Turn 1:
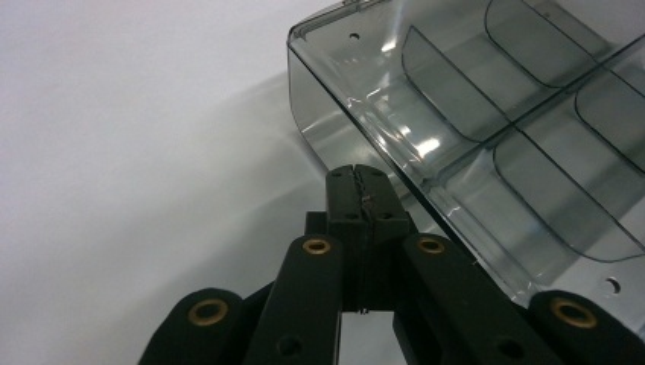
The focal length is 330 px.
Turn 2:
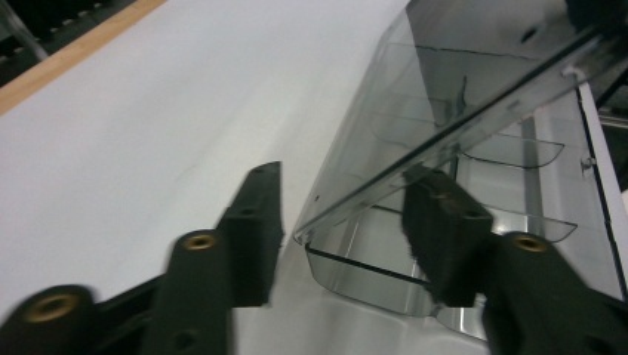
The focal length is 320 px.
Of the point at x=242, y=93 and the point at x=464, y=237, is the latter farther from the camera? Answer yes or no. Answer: no
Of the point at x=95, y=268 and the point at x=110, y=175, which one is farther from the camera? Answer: the point at x=110, y=175
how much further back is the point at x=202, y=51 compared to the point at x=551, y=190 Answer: 0.158 m
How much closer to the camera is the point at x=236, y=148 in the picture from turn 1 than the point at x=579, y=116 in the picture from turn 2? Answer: 0.042 m
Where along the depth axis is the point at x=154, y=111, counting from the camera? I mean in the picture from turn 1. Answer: 0.146 m
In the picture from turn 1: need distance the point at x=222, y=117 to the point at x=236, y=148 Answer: 0.017 m
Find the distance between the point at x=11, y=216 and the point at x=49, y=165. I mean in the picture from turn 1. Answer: 0.023 m
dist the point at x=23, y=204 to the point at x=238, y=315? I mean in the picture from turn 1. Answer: 0.122 m
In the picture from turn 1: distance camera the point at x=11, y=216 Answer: 0.123 m
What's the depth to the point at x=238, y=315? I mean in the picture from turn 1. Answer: 0.056 m
